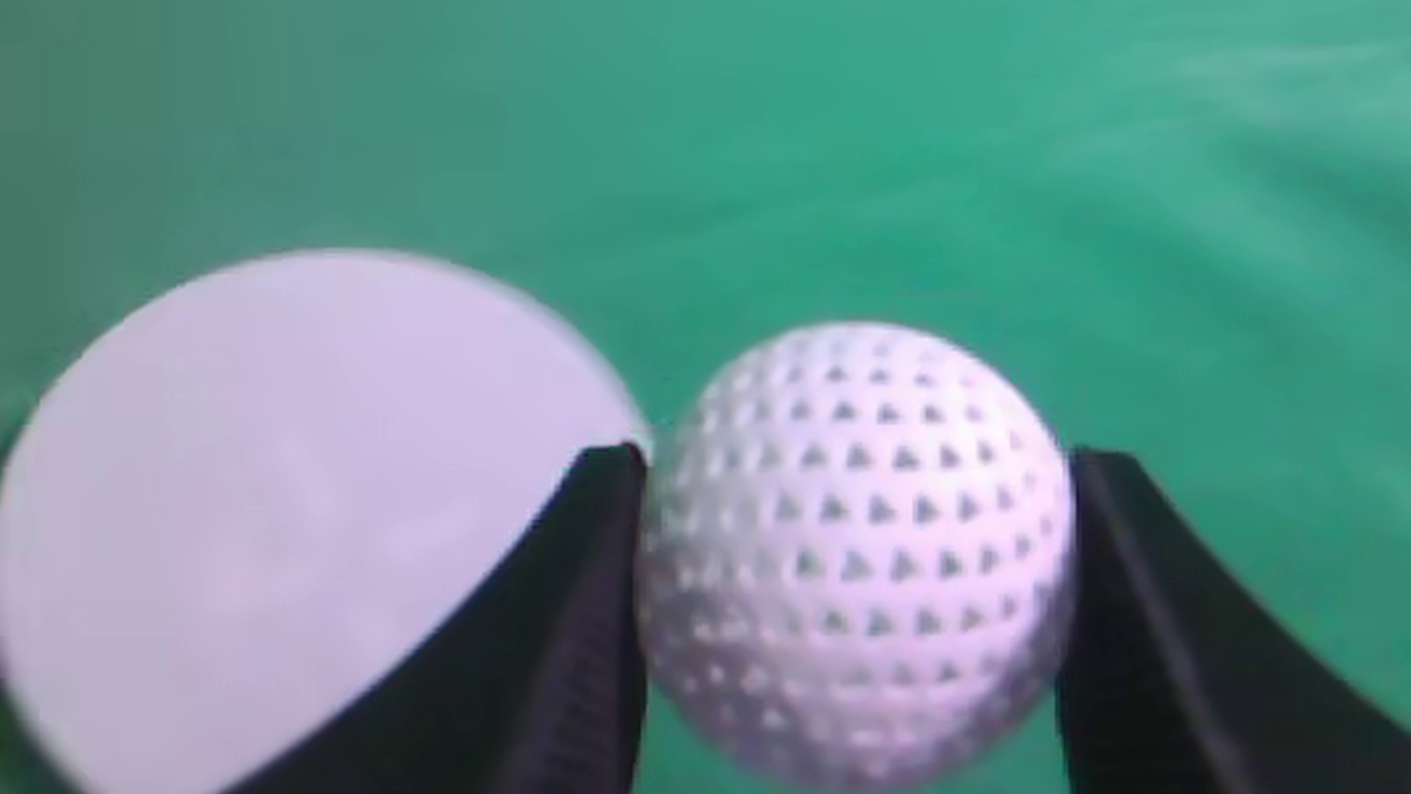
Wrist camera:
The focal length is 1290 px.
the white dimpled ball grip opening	3 cm
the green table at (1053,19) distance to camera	27 cm
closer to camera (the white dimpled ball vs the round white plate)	The white dimpled ball
